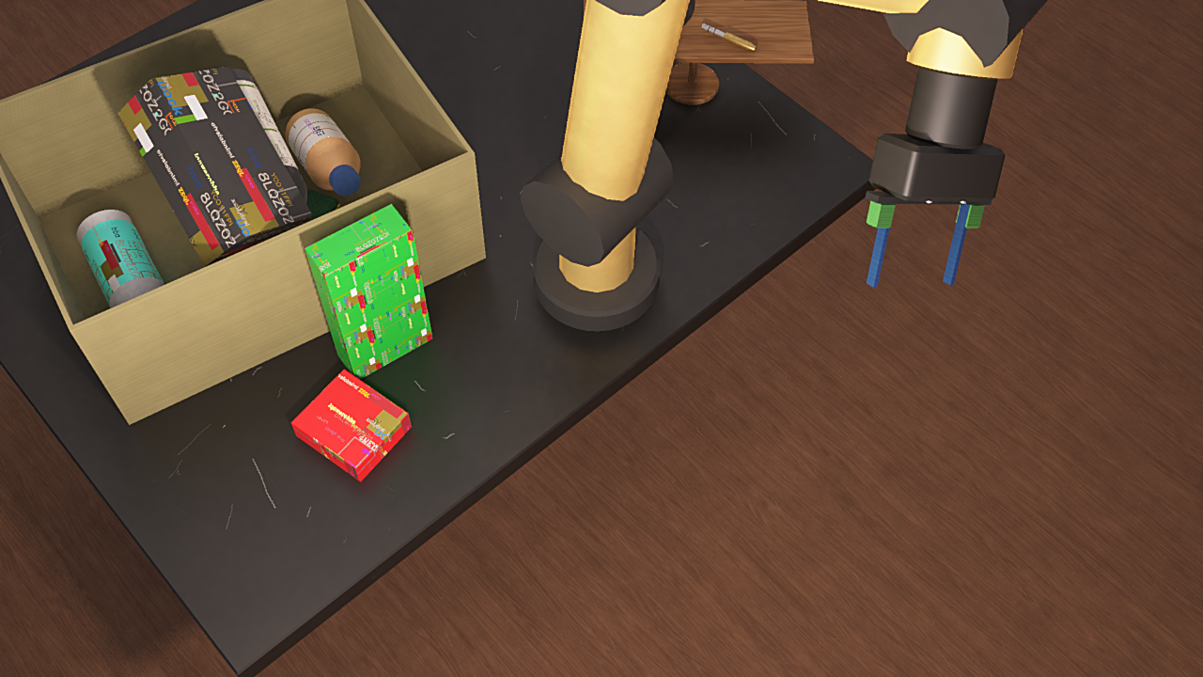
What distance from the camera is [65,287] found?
1.231m

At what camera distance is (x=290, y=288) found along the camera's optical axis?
120.5 centimetres

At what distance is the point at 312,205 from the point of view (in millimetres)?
1328

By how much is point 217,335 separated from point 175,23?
0.533 metres

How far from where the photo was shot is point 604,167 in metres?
1.105

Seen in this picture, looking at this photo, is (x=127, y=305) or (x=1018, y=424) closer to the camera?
(x=127, y=305)

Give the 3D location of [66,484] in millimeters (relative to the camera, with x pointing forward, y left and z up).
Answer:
(1906, 821, -224)

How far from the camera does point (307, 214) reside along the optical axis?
1217 mm

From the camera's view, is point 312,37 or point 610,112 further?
point 312,37

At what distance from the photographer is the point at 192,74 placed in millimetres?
1179

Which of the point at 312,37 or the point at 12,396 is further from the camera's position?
the point at 12,396

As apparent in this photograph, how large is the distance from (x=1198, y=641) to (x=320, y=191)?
1383 mm

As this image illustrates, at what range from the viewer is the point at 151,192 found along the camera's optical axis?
138.4 cm

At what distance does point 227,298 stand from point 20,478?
95.6 centimetres

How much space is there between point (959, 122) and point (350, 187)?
648 millimetres

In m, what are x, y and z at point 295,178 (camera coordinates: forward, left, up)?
(1.273, 0.313, 0.164)

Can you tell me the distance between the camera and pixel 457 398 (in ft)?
4.100
